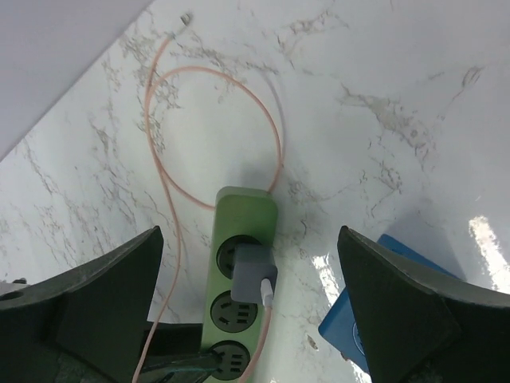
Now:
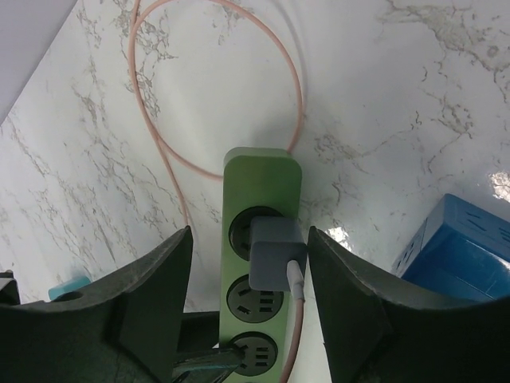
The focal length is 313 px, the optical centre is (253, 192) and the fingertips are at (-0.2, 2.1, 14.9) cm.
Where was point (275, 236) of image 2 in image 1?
[252, 257]
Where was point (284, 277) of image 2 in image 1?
[259, 292]
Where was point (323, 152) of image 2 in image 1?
[294, 194]
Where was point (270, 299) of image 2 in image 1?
[246, 312]
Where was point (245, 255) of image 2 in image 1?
[229, 274]
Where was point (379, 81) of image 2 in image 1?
[338, 145]
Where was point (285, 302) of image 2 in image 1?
[259, 316]
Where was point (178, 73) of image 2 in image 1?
[183, 120]
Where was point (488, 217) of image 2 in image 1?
[409, 253]
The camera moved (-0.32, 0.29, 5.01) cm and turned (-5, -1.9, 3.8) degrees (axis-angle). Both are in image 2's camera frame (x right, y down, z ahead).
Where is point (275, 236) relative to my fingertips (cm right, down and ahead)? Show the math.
In image 1: (252, 257)
Lens distortion: small, but the shift is too small to rely on once the turn is undone
Depth ≈ 15.6 cm
Right of the camera = (x - centre x) × depth / focal length = (275 - 253) × 15.6 / 313 = 1.1 cm
Down from the camera = (y - centre y) × depth / focal length = (236 - 192) × 15.6 / 313 = 2.2 cm
Offset = (right, down, depth) - fingertips = (1.1, 2.2, 15.6) - (-0.2, 2.1, 14.9) = (1.3, 0.1, 0.7) cm
Would closing now pinch that exact spot? yes
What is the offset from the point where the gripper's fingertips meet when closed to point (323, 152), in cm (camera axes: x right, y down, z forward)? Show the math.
In image 1: (294, 194)
Lens distortion: small
Without the rotation = (294, 194) rotated by (5, 1.9, -3.8) degrees = (304, 163)
Parallax in x = 304 - 323 = -19 px
Pixels from centre = 304 - 253 = 51 px
Depth = (focal length × move right - pixels from centre × move ahead) / parallax = (313 × (-0.32) - 51 × 5.01) / (-19) = (-100.16 - 255.51) / (-19) = -355.67 / (-19) = 18.7 cm
Right of the camera = (x - centre x) × depth / focal length = (323 - 253) × 18.7 / 313 = 4.2 cm
Down from the camera = (y - centre y) × depth / focal length = (152 - 192) × 18.7 / 313 = -2.4 cm
Offset = (right, down, depth) - fingertips = (4.2, -2.4, 18.7) - (-0.2, 2.1, 14.9) = (4.4, -4.5, 3.8) cm
Would closing now pinch that exact spot? no
